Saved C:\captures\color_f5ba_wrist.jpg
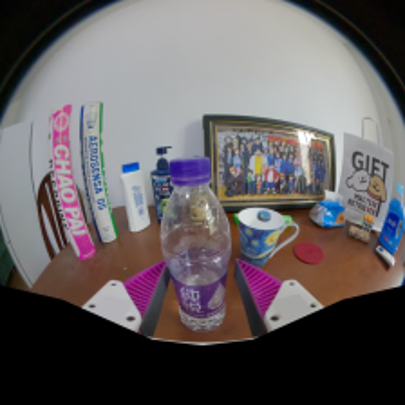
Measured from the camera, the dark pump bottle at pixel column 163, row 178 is 0.430m away.
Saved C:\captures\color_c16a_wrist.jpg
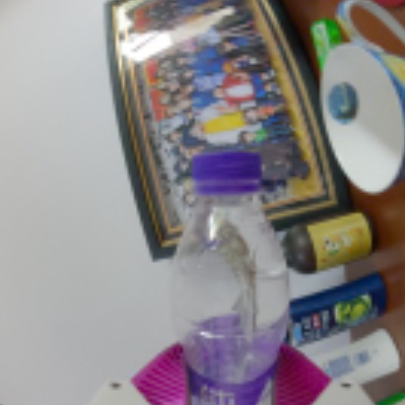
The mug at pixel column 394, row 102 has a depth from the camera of 0.096m.
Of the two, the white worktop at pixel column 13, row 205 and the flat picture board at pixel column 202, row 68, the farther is the white worktop.
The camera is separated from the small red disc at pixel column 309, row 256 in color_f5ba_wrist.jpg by 0.304m.
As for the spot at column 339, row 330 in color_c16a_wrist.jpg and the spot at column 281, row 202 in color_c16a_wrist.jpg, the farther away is the spot at column 281, row 202 in color_c16a_wrist.jpg.
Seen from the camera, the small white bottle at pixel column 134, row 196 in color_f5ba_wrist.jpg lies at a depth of 0.413m.
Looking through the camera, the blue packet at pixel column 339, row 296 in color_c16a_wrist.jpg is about 0.311m away.
